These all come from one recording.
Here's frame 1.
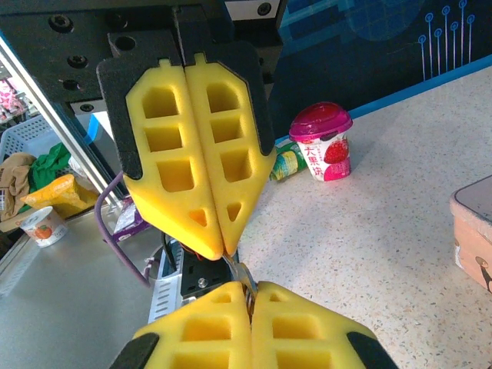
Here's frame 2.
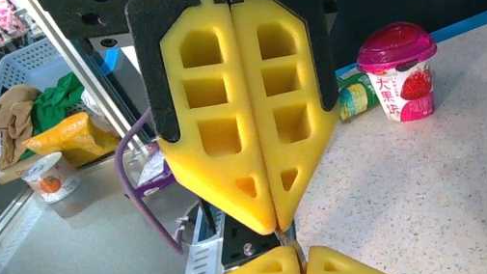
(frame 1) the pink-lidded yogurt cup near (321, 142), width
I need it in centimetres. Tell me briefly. The true width of the pink-lidded yogurt cup near (321, 142) is 8.6 cm.
